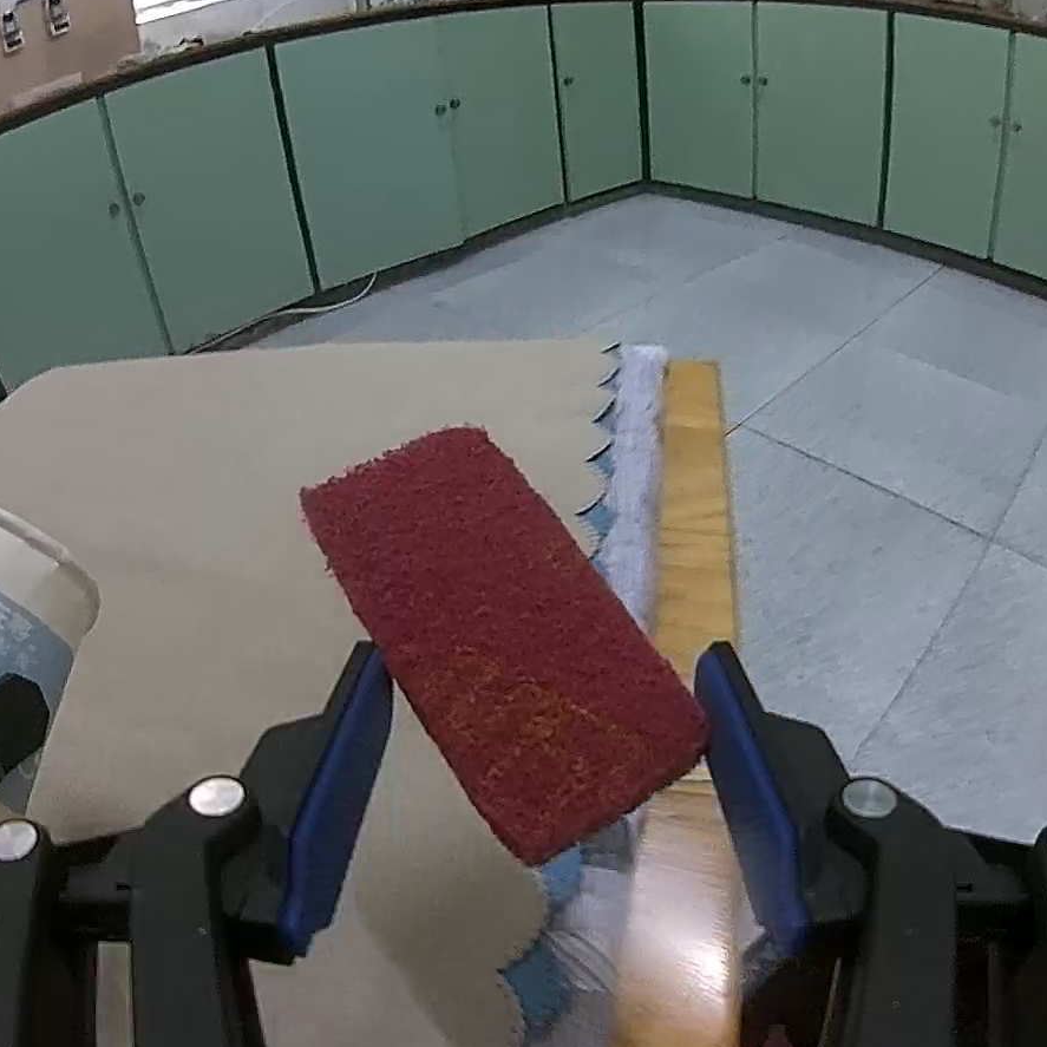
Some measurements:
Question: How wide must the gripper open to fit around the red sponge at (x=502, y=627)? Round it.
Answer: Probably around 4 centimeters.

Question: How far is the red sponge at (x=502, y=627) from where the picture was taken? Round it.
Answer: Looks like 12 centimeters.

